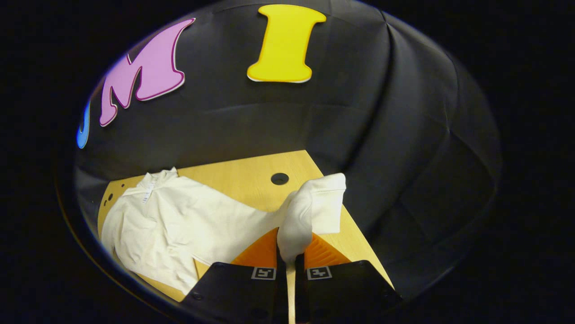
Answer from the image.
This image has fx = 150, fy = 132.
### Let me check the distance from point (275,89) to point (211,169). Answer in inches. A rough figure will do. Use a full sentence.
The direct distance between point (275,89) and point (211,169) works out to 15 in.

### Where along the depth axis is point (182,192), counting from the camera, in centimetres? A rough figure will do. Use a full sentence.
Seen from the camera, point (182,192) lies at a depth of 34 cm.

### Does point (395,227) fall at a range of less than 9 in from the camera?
no

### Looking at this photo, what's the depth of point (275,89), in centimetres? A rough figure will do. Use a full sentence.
In this image, the depth of point (275,89) is roughly 32 cm.

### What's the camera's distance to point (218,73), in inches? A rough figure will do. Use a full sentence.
From the viewpoint of this photo, point (218,73) is 9 in away.

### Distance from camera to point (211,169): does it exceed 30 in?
no

